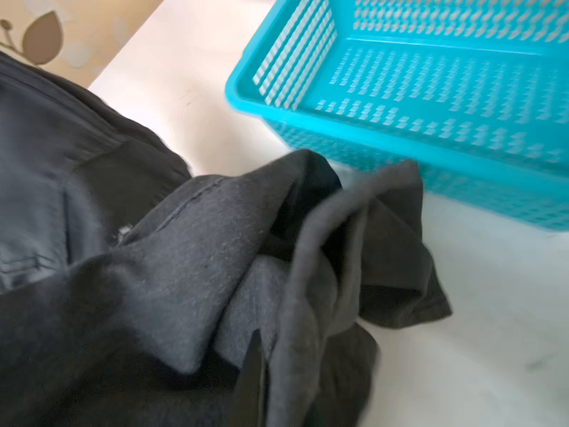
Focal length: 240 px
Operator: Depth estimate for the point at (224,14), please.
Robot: 46.5cm.
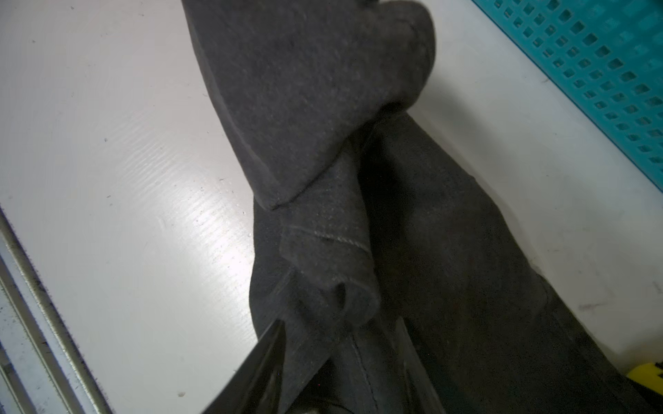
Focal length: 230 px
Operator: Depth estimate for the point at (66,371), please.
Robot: 17.7cm.
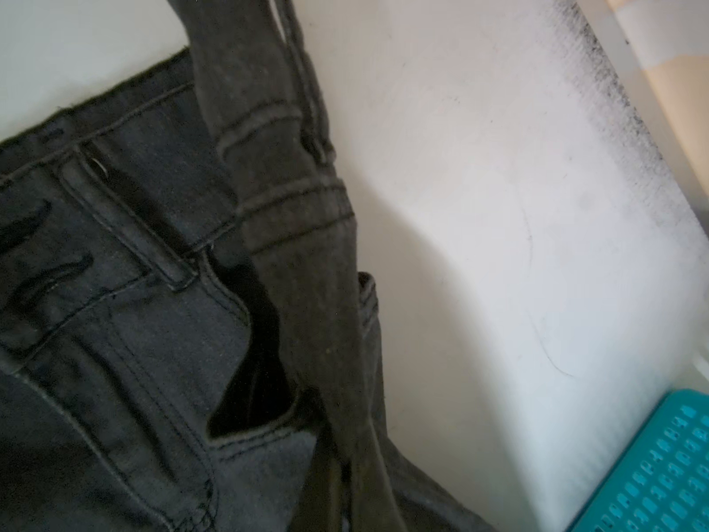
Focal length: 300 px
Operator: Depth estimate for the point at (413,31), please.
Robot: 14.2cm.
